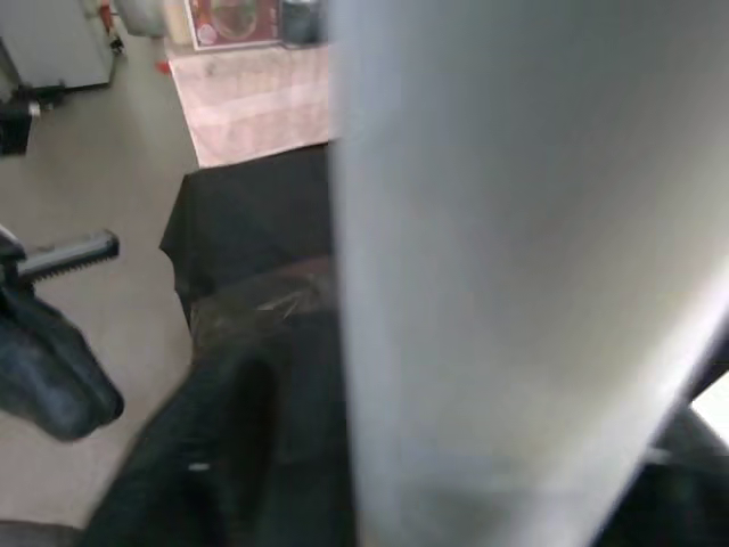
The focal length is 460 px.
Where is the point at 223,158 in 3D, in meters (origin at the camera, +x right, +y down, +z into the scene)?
(-0.257, -0.200, 0.842)

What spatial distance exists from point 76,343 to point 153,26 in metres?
0.87

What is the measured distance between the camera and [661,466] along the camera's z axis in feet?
0.20

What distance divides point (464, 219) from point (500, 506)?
0.04m

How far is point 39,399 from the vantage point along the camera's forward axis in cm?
14.5

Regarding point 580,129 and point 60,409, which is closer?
point 580,129

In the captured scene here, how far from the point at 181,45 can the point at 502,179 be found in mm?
881

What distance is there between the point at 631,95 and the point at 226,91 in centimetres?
83.8

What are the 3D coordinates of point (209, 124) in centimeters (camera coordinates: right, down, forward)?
(-26.9, -24.9, 79.7)

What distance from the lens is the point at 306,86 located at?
828 mm

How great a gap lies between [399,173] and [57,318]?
17.8 cm

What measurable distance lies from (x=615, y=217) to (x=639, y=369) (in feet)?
0.08

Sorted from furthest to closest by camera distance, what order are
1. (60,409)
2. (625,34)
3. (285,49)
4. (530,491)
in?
(285,49), (60,409), (530,491), (625,34)

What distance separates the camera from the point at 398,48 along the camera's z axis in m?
0.04

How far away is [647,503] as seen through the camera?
6.0cm

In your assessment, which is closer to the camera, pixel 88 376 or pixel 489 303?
pixel 489 303

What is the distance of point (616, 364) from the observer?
5.5cm

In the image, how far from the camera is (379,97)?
1.75 inches

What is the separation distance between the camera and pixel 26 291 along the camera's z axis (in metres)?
0.18

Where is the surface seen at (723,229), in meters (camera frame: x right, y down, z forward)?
(0.035, -0.004, 0.045)

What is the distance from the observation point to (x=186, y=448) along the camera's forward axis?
6.3 centimetres

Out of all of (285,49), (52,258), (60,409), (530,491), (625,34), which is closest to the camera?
(625,34)

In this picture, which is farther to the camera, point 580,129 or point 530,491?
point 530,491
